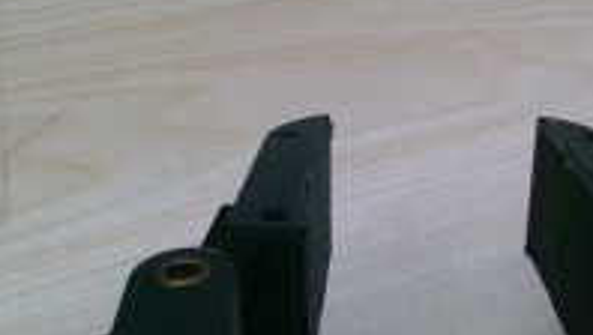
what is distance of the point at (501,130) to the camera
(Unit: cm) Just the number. 18.0
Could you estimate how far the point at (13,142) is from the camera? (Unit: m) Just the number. 0.190
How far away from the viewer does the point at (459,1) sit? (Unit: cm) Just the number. 20.9
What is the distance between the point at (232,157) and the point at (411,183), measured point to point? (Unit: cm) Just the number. 4.9
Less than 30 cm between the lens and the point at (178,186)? yes
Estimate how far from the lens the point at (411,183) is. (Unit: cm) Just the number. 17.2
